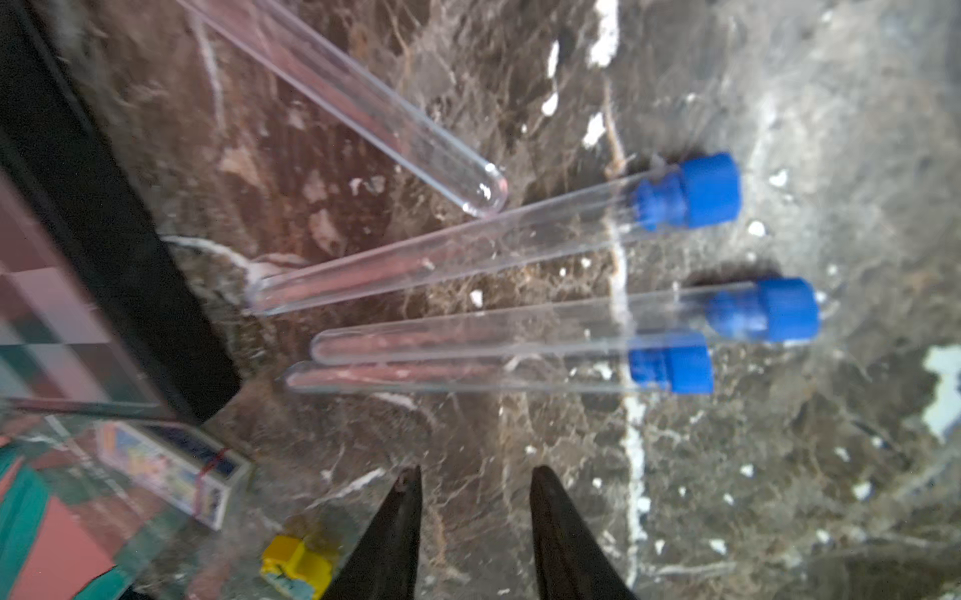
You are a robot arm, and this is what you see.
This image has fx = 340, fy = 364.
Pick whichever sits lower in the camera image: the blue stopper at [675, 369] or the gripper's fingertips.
The gripper's fingertips are lower in the camera image.
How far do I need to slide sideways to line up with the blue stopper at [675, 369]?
Best guess: 6.0 cm to the right.
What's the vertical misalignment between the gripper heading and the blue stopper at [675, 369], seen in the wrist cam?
About 2.4 cm up.
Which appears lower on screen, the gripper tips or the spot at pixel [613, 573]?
In the image, the spot at pixel [613, 573] appears lower than the gripper tips.
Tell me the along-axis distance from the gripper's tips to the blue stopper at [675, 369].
1.6 cm or so.
